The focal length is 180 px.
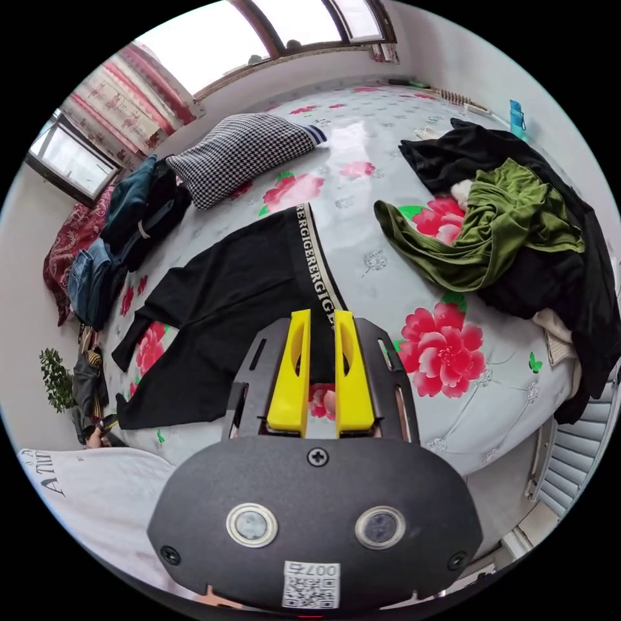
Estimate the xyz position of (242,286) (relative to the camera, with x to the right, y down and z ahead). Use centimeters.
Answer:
(-10.3, -4.4, 26.3)

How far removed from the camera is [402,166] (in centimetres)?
30.1

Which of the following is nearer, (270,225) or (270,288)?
(270,288)

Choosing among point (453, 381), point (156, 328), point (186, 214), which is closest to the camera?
point (453, 381)

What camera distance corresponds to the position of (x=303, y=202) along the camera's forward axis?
339 mm

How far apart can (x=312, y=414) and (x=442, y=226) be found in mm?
372

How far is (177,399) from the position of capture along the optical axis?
297 millimetres

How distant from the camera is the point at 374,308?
24.6 centimetres

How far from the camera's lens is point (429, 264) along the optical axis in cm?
21.6

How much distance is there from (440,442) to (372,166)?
53.8 cm

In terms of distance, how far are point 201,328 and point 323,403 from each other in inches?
8.87

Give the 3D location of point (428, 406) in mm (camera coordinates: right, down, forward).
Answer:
(155, 119, 190)

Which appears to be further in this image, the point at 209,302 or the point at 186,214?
the point at 186,214

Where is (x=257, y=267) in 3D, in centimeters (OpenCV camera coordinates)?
(-8.1, -7.4, 26.6)

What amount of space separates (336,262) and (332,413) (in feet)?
0.73

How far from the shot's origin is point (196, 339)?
0.888ft

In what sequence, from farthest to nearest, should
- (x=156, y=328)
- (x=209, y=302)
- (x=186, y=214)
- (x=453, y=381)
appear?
(x=186, y=214)
(x=156, y=328)
(x=209, y=302)
(x=453, y=381)

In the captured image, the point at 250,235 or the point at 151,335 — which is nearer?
the point at 250,235

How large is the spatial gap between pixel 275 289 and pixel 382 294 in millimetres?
151

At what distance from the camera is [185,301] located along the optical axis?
30.3cm

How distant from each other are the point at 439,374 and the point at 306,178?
473 mm

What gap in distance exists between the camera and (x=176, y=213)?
477 millimetres

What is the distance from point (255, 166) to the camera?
1.235 ft
